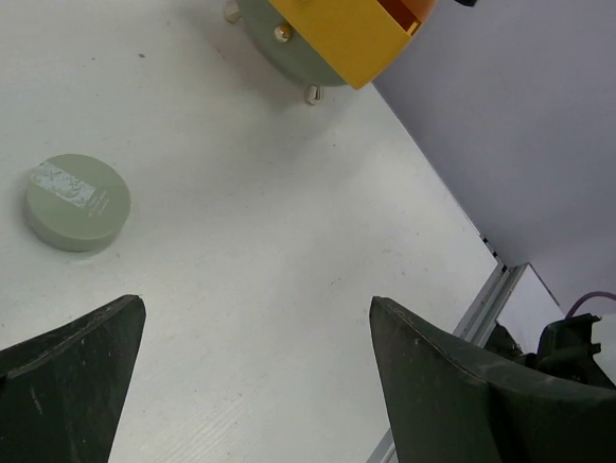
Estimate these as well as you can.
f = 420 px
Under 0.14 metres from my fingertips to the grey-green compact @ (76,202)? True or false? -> False
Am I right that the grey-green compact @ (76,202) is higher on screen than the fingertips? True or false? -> True
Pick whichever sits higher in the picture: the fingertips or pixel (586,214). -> Pixel (586,214)
